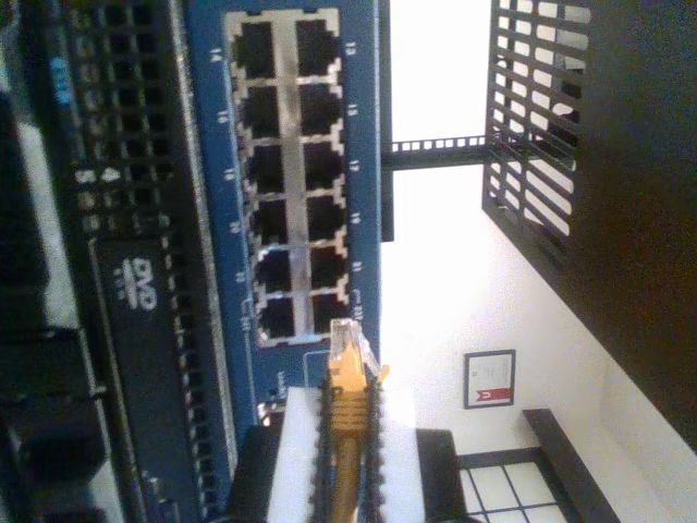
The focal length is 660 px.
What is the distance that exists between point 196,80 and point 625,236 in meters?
0.268

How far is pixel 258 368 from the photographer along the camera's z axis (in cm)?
18.8

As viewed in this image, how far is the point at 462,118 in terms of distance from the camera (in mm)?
2648

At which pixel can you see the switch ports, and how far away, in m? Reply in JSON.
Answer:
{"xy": [285, 175], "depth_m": 0.166}

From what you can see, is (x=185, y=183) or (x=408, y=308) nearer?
(x=185, y=183)

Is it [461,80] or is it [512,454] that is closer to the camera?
[461,80]

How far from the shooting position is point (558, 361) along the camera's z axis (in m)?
3.472

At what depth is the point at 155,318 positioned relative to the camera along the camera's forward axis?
0.544 feet

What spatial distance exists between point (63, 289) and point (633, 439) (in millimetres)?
3544

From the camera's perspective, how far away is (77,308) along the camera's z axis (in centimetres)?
16.1

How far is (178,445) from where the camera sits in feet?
0.597

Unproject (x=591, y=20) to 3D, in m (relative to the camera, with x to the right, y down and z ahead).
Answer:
(0.129, -0.131, 0.368)

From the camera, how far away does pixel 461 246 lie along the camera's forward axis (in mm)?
3041

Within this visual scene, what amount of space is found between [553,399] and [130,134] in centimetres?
372.4

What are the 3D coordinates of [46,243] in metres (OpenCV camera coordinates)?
(-0.070, -0.004, 0.151)

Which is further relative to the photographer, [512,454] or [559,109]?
[512,454]

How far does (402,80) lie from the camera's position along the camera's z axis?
2562mm

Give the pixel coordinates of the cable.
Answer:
(346, 418)

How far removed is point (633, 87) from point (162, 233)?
26.5cm
